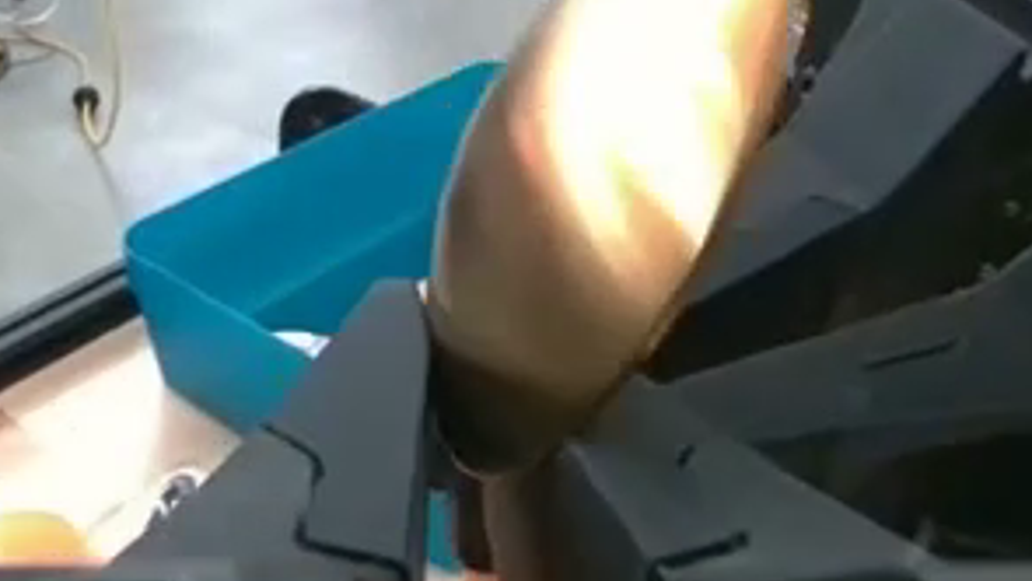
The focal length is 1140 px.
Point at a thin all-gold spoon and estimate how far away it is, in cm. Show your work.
Location: (620, 159)
Edge pixels: (485, 99), (722, 213)
Size in pixels = sqrt((722 - 485)^2 + (213 - 99)^2) = 263 px
True size ≈ 1.9 cm
Depth = focal length * true size / size in pixels = 1140 * 1.9 / 263 = 8.2 cm
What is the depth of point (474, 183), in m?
0.085
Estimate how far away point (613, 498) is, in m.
0.065
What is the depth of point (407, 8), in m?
3.314
